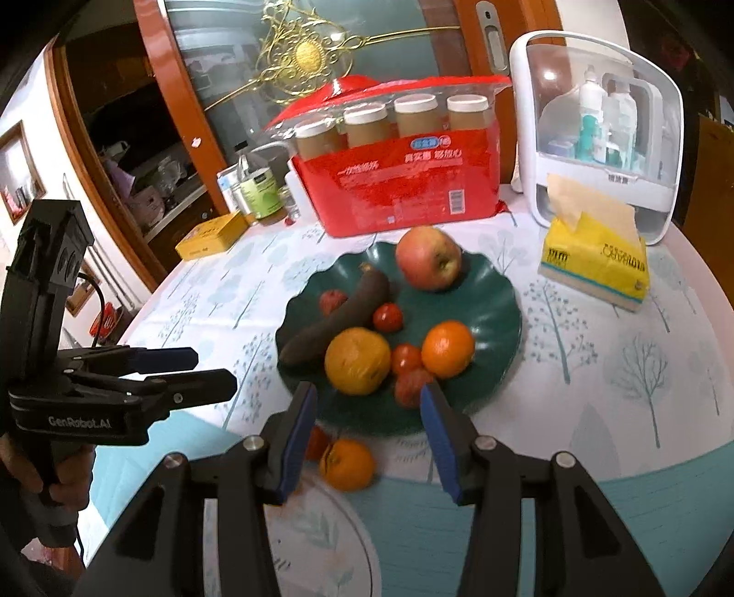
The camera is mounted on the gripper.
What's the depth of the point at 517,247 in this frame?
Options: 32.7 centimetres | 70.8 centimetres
32.7 centimetres
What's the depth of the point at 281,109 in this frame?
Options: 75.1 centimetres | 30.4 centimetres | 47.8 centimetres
47.8 centimetres
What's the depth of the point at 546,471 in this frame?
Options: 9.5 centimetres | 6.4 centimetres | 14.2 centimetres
6.4 centimetres
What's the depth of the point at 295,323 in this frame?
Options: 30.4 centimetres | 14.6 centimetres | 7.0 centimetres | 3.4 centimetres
30.4 centimetres
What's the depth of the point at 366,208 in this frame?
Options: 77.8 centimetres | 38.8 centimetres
38.8 centimetres
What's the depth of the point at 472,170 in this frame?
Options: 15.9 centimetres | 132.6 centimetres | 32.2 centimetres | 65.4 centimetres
32.2 centimetres
